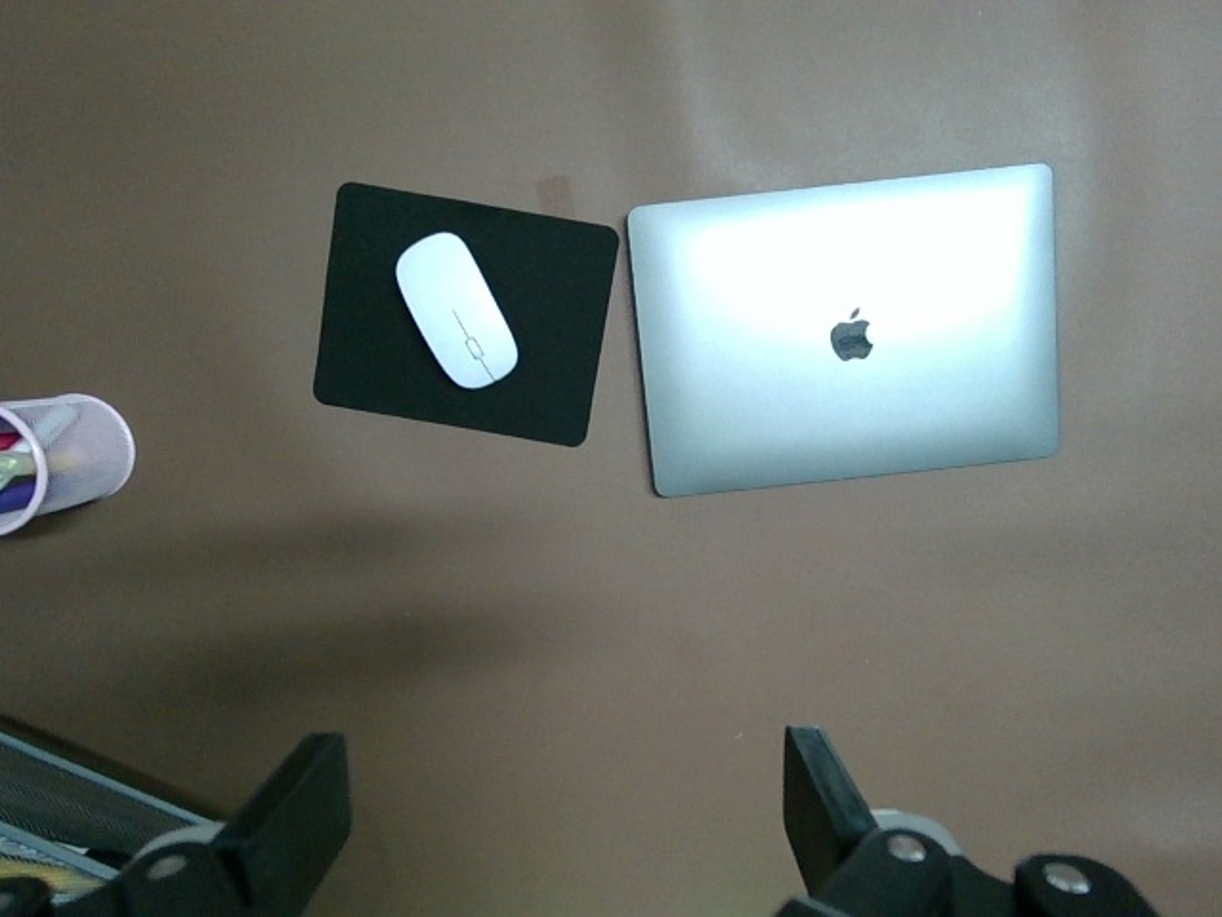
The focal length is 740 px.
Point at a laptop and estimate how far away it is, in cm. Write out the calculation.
Position in the image: (837, 333)
Endpoints: (641, 353), (1055, 309)
Size in the image = sqrt((1055 - 641)^2 + (353 - 309)^2) = 416 px
True size: about 30.2 cm
Depth = focal length * true size / size in the image = 740 * 30.2 / 416 = 53.7 cm
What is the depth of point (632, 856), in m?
0.605
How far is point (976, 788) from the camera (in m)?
0.593
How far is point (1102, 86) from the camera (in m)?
0.515
